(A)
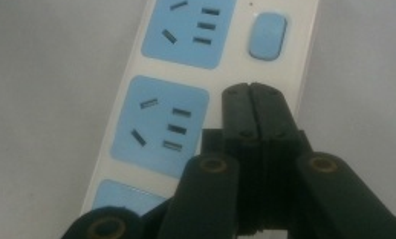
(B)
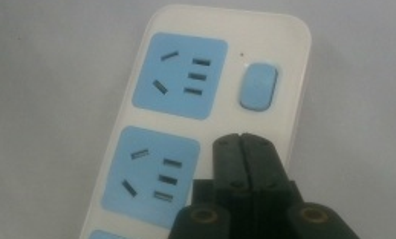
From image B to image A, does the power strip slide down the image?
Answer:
no
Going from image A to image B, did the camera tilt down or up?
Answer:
up
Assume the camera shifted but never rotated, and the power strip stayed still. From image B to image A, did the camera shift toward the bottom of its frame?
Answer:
yes
